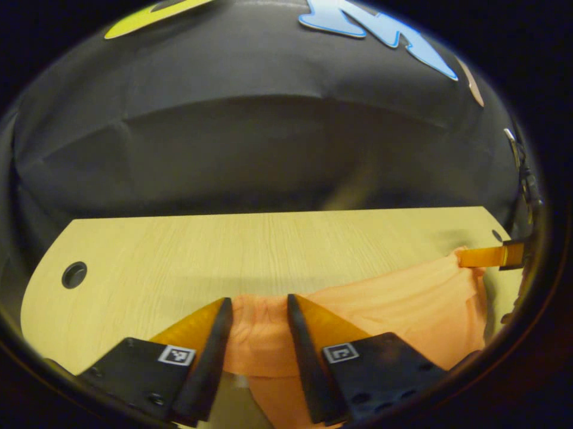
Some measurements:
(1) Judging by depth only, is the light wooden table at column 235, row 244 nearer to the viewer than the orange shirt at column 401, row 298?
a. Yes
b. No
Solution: b
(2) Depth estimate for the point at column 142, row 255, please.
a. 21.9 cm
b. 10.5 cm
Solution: a
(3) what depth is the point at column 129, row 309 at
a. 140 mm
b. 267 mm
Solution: a
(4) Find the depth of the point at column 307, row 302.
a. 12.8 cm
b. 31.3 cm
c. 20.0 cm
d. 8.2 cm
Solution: a
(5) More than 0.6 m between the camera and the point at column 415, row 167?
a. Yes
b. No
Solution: b
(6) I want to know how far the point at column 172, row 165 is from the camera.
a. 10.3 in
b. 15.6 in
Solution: a
